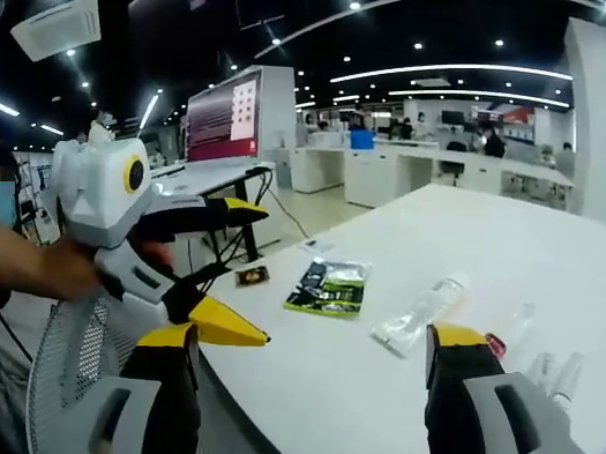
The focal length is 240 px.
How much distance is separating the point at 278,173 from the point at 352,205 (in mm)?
1639

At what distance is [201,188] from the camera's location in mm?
426

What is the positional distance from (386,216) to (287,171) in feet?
11.56

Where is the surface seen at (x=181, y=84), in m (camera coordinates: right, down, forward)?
(-2.633, -3.014, 4.119)

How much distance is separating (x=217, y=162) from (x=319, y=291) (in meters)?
0.43

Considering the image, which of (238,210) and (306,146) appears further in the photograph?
(306,146)

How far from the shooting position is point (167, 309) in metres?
0.13

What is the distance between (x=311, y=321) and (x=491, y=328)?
26.4cm

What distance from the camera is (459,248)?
0.46m

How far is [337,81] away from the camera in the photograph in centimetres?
478.6

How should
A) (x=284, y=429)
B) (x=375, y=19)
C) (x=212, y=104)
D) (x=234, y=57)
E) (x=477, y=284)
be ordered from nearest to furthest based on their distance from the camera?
(x=284, y=429)
(x=477, y=284)
(x=212, y=104)
(x=375, y=19)
(x=234, y=57)

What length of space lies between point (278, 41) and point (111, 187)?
13.765 feet

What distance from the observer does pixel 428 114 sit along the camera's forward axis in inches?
180.68

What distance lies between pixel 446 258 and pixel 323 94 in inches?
213.89

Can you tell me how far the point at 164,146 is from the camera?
4.28m

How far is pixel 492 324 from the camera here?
0.819 ft

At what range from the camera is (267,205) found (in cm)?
212.3

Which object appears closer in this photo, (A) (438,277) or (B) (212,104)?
(A) (438,277)

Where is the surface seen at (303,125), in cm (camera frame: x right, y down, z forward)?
(-0.8, -169.3, 383.1)

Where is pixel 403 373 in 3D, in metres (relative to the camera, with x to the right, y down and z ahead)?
(0.111, 0.167, 0.222)

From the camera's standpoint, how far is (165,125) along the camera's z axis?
4233mm

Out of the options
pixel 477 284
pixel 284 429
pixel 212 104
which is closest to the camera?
pixel 284 429

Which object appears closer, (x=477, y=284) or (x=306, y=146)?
(x=477, y=284)
